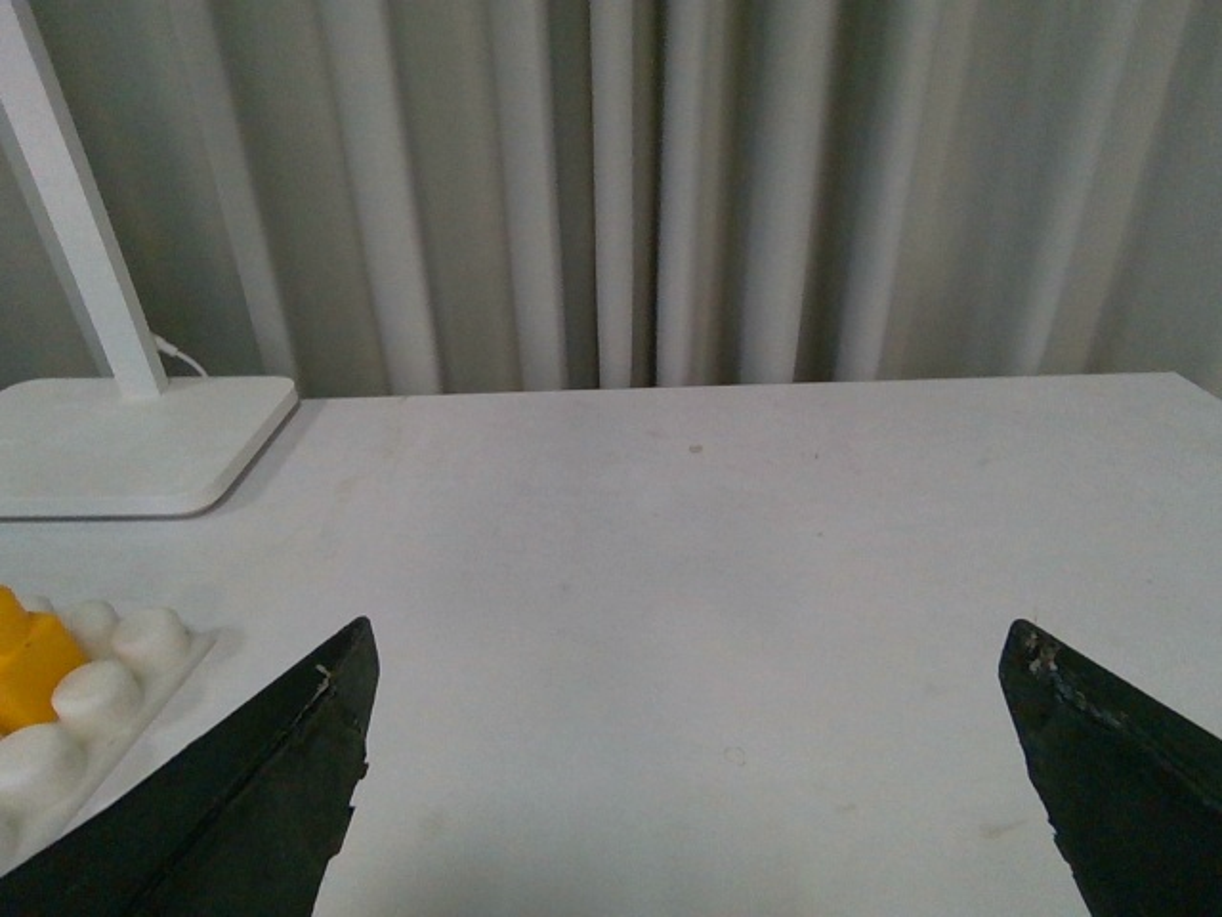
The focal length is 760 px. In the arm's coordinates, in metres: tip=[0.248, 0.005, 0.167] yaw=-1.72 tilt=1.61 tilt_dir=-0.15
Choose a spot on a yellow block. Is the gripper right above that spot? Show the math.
Yellow block: at (41, 650)
Going straight down, the gripper lands: below the image
Offset right in the image ≈ -0.239 m
Offset up in the image ≈ 0.151 m
Image right, in the arm's axes = (cos(yaw), sin(yaw)) = (cos(-1.72), sin(-1.72)) = (-0.149, -0.989)
Image up, in the arm's axes = (-sin(yaw), cos(yaw)) = (0.989, -0.149)
Move = offset right × image right + offset up × image up = -0.239 × (-0.149, -0.989) + 0.151 × (0.989, -0.149) = (0.185, 0.214) m
Goal = tip + move = (0.248, 0.005) + (0.185, 0.214) = (0.433, 0.219) m
Length of the move = √(0.185² + 0.214²) = 0.283 m
Lined up (within 0.02 m)? 0.283 ≥ 0.02, so no
